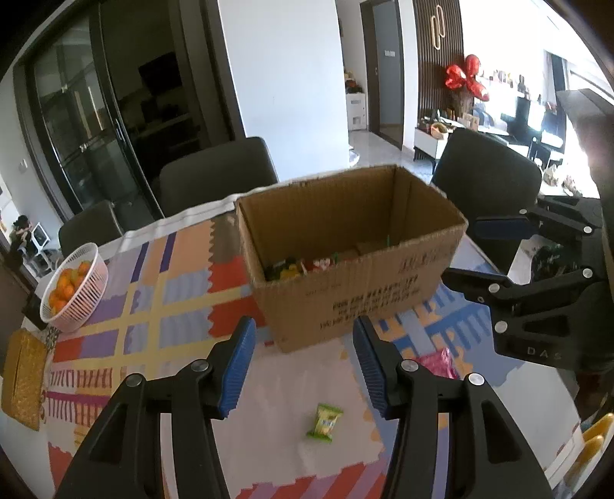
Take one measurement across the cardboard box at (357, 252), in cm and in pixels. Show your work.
Actual size ≈ 19.0 cm
Edge pixels: (334, 174), (378, 318)
Size in pixels = √((378 − 334)² + (318 − 174)²) = 151 px
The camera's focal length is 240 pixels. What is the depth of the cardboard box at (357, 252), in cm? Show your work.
Depth = focal length × actual size / size in pixels = 240 × 19.0 / 151 = 30.2 cm
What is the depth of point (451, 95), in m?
1.670
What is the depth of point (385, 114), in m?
2.848
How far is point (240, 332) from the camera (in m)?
0.102
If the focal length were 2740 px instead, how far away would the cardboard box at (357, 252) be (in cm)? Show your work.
Depth = focal length × actual size / size in pixels = 2740 × 19.0 / 151 = 344.8 cm
